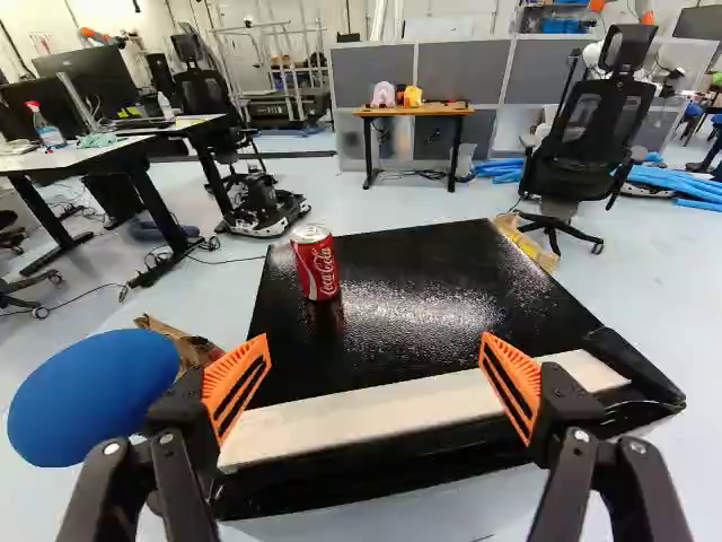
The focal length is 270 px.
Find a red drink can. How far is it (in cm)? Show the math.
Position in the image: (315, 261)
Opposite edges: (308, 226), (323, 299)
Span in pixels = sqrt((323 - 308)^2 + (299 - 226)^2) = 75 px
Physical span ≈ 10.9 cm
Distance from the camera = focal length * physical span / span in pixels = 270 * 10.9 / 75 = 39.2 cm
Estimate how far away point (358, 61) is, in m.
2.597
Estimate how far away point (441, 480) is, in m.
0.248
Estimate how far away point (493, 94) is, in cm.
263.2
